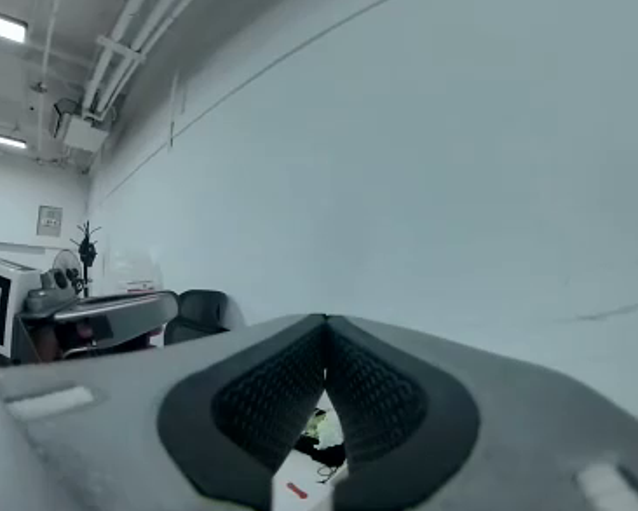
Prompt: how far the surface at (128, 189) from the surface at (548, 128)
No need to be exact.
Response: 310 cm

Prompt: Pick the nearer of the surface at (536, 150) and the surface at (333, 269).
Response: the surface at (536, 150)

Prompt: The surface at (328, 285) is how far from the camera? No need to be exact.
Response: 86 cm

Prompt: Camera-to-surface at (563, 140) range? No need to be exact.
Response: 43 cm

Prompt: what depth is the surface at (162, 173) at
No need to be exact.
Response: 172 cm

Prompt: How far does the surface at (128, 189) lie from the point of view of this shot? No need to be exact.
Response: 229 cm

